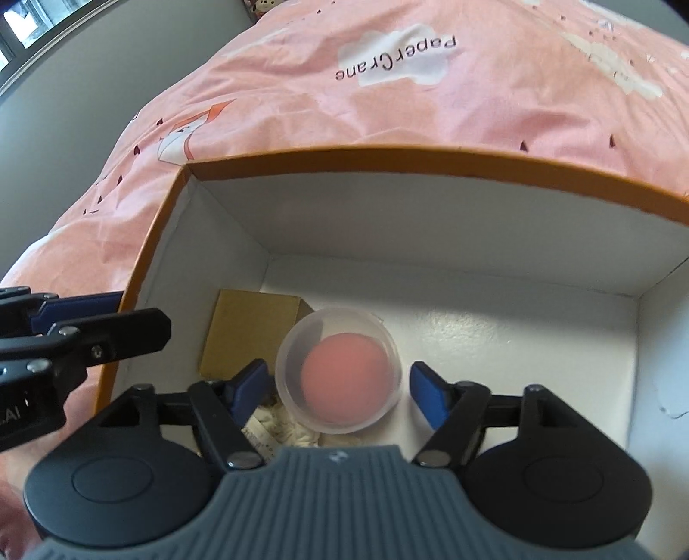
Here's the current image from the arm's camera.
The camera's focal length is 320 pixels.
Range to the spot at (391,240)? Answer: 18.8 cm
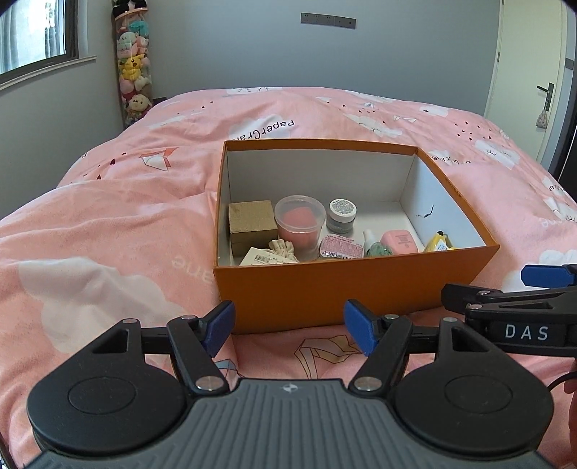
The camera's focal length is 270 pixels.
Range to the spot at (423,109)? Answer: 102.9 cm
